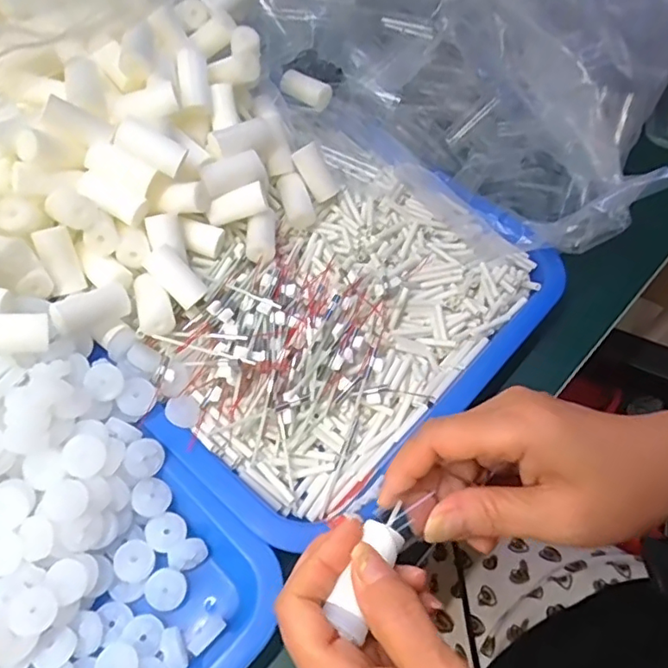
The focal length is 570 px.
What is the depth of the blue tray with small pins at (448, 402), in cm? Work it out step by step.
Edges: (163, 445), (566, 271)
Actual span ≈ 29.6 cm
Apparent span = √((566 − 163)² + (445 − 271)²) = 439 px
Distance from the camera = focal length × actual span ÷ apparent span = 570 × 29.6 ÷ 439 = 38.4 cm
